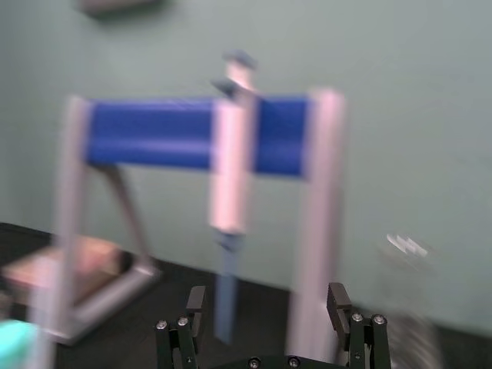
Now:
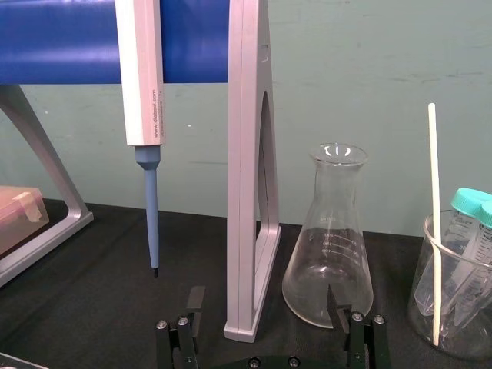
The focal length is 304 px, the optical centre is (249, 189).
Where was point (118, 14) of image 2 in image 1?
[221, 126]
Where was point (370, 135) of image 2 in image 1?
[425, 208]
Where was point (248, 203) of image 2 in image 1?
[317, 289]
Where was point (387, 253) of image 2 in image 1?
[451, 343]
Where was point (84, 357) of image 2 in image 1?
out of view
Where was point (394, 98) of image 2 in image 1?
[451, 174]
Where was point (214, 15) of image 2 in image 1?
[297, 126]
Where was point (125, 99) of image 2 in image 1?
[218, 192]
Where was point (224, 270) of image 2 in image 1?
[281, 343]
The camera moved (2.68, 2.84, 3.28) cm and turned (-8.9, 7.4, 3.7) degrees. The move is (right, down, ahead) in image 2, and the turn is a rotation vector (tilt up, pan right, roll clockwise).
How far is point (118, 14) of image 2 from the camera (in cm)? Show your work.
Match in image 1: (221, 126)
Lens distortion: small
With the camera's turn undone = (221, 126) rotated by (8.9, -7.4, -3.7) degrees = (172, 76)
Shift in y = 76 - 14 = 62 px
Pixels from centre = 76 - 189 = -113 px
Depth = (focal length · move down - pixels from centre · move ahead) / shift = (304 · 2.84 - (-113) · 3.28) / 62 = (863.36 - (-370.64)) / 62 = 1234 / 62 = 19.9 cm
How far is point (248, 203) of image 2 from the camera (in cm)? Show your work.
Match in image 1: (317, 289)
Lens distortion: small
With the camera's turn undone = (317, 289) rotated by (8.9, -7.4, -3.7) degrees = (279, 234)
Shift in x = 279 - 248 = 31 px
Pixels from centre = 279 - 249 = 30 px
Depth = (focal length · move right - pixels from centre · move ahead) / shift = (304 · 2.68 - 30 · 3.28) / 31 = (814.72 - 98.4) / 31 = 716.32 / 31 = 23.1 cm
